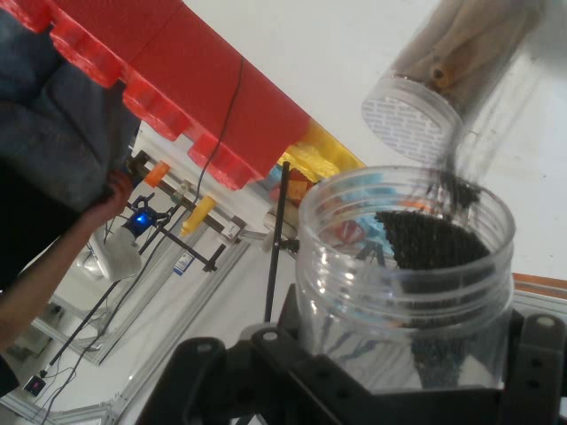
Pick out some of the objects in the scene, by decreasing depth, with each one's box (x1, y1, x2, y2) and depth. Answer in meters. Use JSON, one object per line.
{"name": "yellow plastic block", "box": [181, 196, 216, 236], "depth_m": 2.087}
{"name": "yellow plastic block", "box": [278, 120, 365, 182], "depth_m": 1.008}

